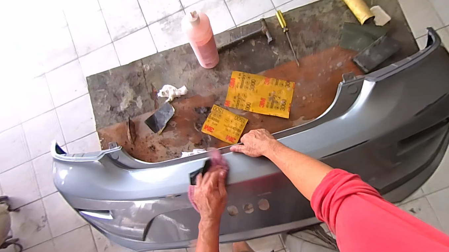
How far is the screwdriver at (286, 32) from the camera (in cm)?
69.9
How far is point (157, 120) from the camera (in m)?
0.71
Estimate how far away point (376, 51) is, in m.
0.63
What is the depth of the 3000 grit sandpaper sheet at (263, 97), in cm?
69.3
